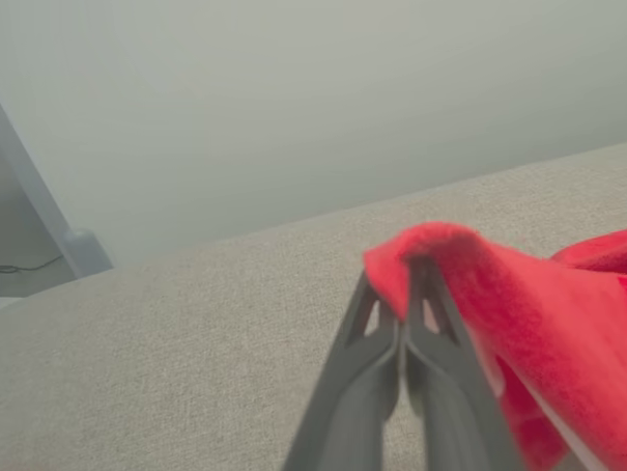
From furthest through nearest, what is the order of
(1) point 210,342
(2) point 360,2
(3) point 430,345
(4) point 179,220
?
(4) point 179,220 → (2) point 360,2 → (1) point 210,342 → (3) point 430,345

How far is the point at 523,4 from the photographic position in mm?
600

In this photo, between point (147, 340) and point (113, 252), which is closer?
point (147, 340)

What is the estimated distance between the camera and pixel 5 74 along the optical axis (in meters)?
0.610

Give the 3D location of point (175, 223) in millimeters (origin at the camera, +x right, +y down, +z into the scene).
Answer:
(-187, -17, 749)

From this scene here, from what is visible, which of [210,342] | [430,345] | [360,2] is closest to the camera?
[430,345]

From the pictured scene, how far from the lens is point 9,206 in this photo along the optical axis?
1.470 meters

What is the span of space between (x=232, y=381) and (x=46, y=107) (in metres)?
0.479

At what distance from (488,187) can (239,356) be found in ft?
0.800

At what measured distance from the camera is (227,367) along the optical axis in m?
0.319

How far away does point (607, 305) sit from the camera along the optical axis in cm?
10.9

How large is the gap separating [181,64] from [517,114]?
17.79 inches

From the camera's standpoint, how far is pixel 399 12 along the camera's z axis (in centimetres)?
59.6

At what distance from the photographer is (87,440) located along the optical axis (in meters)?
0.304

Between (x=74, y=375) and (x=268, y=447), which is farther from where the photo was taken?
(x=74, y=375)

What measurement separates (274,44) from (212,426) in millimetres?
459

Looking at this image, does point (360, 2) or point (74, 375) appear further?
point (360, 2)

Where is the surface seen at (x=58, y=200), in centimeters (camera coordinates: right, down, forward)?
(-32.4, -4.6, 71.7)

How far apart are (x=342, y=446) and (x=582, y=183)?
1.312 ft

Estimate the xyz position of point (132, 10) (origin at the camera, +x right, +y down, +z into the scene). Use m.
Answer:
(-0.196, -0.245, 0.577)

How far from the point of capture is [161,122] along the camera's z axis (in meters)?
0.659

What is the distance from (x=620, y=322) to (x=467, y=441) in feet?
0.224

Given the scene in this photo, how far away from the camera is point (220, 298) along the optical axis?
0.379 m
